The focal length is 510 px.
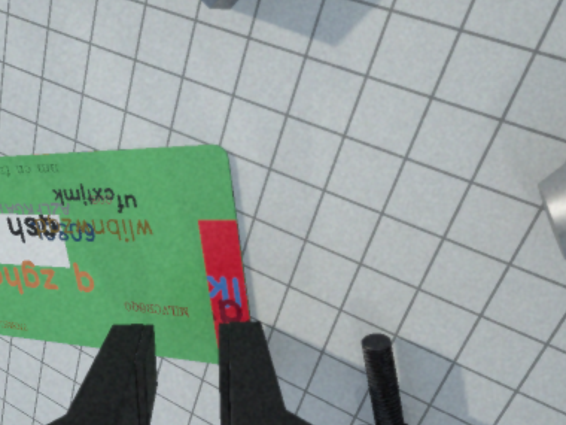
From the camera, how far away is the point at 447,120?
93 mm

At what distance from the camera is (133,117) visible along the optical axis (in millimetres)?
110

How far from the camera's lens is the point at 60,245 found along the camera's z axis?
0.420ft

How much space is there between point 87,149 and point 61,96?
14 millimetres

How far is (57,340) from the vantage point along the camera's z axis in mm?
140

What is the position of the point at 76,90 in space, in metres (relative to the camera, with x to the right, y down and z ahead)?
(-0.048, -0.028, 0.112)

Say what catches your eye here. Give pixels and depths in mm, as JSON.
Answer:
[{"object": "bolt", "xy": [388, 397], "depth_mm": 107}, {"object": "card", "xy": [105, 245], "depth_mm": 124}]

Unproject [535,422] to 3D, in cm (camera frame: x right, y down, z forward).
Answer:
(4.8, 4.0, 10.8)

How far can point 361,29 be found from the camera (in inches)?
3.59

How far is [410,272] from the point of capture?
0.343ft

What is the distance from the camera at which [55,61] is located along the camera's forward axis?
11.1cm

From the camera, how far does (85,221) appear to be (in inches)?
4.83
